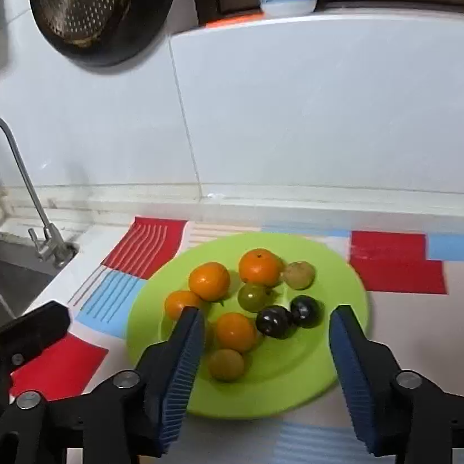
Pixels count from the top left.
Input: On the screen, to get to the green plate at x=288, y=373, which vertical direction does the orange fruit at x=210, y=280 need to take?
Output: Down
Input: In terms of the image's left and right, which way does the green plate at x=288, y=373 go to reach the orange fruit at x=210, y=280?
Output: Left
Input: With the gripper camera view in mind, would the orange fruit at x=210, y=280 be narrower than 2 cm?
Output: Nope
Input: From the orange fruit at x=210, y=280 to the dark round fruit at x=275, y=322: what is the 3D move in camera-relative left/right, up/down and forward/back?
Output: Right: 5.8 cm, down: 2.7 cm, back: 4.3 cm
